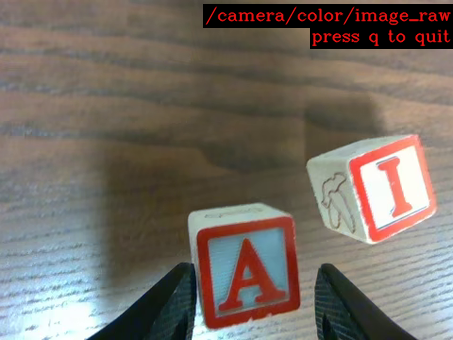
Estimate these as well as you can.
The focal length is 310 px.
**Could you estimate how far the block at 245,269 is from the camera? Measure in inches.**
3.3 in

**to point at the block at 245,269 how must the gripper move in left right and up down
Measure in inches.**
left by 0.0 in, up by 0.4 in

